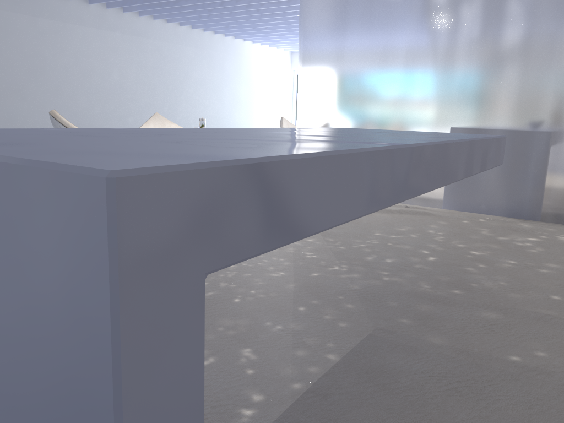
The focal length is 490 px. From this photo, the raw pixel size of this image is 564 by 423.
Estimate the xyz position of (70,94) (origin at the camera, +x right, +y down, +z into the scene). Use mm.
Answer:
(-3460, -1912, 7980)

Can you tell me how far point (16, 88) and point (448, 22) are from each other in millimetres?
6986

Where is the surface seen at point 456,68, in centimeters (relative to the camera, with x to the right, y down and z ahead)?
(77, -63, 216)

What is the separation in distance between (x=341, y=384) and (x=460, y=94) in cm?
180

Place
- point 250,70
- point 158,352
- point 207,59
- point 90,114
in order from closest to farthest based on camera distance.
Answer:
point 158,352 < point 90,114 < point 207,59 < point 250,70

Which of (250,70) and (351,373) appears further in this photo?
(250,70)

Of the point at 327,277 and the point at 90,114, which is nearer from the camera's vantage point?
the point at 327,277

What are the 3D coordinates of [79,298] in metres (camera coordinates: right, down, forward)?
(-0.10, 0.04, 0.24)

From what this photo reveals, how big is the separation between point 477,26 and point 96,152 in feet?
7.02

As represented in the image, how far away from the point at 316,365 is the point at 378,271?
50cm

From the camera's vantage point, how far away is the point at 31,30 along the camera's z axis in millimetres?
7314

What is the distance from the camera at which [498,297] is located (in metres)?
1.06

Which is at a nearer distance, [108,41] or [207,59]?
[108,41]

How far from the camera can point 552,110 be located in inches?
78.8

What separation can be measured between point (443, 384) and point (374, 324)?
21 centimetres

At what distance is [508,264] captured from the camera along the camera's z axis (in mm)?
1329

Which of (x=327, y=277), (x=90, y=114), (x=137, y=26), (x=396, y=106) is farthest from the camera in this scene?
(x=137, y=26)

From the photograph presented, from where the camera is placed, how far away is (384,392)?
68 centimetres

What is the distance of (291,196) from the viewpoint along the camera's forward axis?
35cm

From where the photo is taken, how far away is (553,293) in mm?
1107

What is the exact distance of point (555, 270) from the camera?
129 cm

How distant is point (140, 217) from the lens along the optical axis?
232 millimetres

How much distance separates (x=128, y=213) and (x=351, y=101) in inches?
91.5
